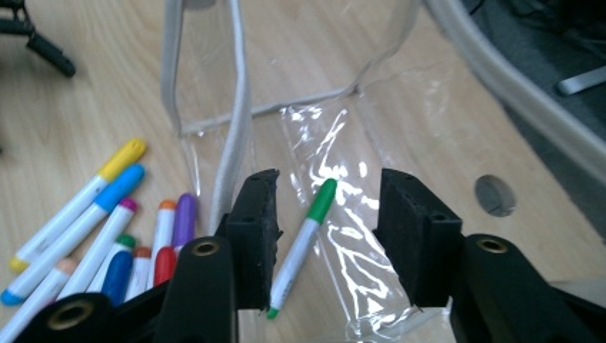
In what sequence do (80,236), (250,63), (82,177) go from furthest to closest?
(250,63)
(82,177)
(80,236)

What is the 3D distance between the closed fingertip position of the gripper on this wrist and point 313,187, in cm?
19.5

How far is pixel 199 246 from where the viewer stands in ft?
0.229

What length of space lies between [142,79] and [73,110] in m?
0.070

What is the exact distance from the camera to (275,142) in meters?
0.318

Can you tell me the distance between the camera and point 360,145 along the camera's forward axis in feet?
1.091

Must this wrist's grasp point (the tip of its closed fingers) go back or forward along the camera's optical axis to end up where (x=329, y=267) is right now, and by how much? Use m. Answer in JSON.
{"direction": "forward", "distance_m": 0.169}

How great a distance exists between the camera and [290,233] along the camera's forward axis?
28.7 centimetres

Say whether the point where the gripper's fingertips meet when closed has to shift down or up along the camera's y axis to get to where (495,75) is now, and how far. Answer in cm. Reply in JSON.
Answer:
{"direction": "up", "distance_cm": 4.5}

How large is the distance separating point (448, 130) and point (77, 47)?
41.3cm

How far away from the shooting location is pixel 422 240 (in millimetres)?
74

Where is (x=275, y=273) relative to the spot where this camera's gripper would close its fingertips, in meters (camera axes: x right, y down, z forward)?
(-0.033, 0.083, 0.160)

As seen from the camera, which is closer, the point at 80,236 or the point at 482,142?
the point at 80,236

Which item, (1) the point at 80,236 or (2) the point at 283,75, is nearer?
(1) the point at 80,236

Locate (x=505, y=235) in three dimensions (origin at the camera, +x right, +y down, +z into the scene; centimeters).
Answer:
(21.1, 6.6, 32.1)

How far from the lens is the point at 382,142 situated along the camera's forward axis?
1.109 feet

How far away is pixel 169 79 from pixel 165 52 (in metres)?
0.021

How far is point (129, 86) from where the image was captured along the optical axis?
1.035 feet

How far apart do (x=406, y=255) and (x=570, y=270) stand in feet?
1.154

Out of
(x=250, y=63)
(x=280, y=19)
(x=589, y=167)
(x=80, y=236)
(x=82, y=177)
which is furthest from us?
(x=280, y=19)

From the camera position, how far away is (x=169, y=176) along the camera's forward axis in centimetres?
28.9

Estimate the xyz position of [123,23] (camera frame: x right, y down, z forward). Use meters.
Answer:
(-0.199, -0.165, 0.342)

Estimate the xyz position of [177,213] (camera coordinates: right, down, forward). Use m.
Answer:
(-0.106, 0.036, 0.264)

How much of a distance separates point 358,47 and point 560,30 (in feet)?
5.380

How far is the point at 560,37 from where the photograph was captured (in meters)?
1.458

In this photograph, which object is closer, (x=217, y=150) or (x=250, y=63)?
(x=217, y=150)

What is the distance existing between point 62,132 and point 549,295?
0.361m
